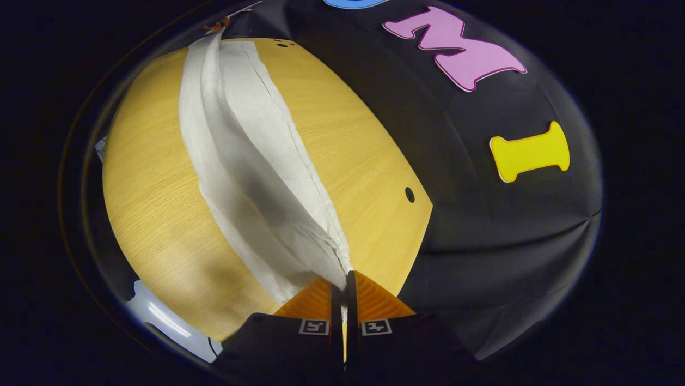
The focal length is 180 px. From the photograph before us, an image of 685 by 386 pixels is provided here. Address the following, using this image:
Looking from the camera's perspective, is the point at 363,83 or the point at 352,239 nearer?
the point at 352,239

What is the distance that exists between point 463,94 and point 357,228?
0.539m

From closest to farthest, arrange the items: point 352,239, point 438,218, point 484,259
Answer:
point 352,239, point 484,259, point 438,218

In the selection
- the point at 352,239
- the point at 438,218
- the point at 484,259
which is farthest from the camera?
the point at 438,218

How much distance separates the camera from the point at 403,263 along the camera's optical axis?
38.5 cm

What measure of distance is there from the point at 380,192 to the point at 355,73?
1.785 ft

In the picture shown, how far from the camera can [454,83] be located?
1.126ft

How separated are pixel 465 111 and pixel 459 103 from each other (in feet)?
0.116

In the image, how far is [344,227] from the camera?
318mm

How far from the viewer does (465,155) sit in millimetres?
474

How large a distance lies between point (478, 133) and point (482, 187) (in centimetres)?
21.9

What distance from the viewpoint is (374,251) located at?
0.339 meters

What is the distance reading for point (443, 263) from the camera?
58.5 centimetres

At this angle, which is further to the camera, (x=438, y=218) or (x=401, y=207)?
(x=438, y=218)

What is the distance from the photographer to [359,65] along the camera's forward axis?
0.501 metres

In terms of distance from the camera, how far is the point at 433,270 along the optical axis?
59.3 cm

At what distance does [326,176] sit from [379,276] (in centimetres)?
25.8

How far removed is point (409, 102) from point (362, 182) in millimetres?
391

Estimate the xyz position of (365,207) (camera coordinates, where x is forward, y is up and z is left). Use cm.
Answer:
(37.3, -3.7, -4.9)

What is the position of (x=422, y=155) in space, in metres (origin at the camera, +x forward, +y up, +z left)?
(0.580, 0.157, -0.294)

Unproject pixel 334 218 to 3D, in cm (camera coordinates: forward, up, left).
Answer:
(30.9, -5.1, 1.4)

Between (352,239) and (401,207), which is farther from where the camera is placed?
(401,207)

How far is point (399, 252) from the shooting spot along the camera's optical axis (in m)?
0.392
